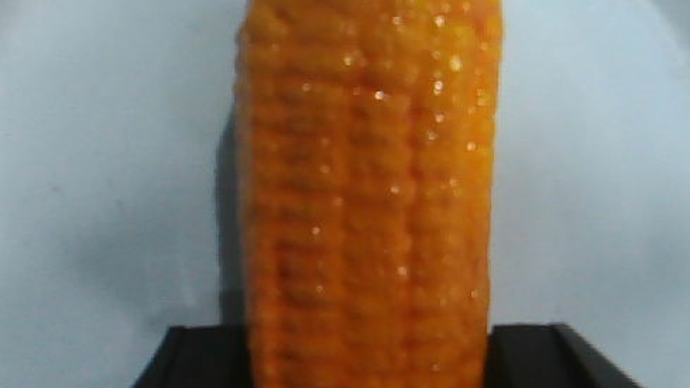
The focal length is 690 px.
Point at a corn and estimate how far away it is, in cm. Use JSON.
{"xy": [371, 31], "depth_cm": 9.2}
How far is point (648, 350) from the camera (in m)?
0.15
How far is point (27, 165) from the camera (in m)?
0.14
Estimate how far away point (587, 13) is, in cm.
15.1
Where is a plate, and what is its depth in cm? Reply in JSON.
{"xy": [76, 7], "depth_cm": 13.6}
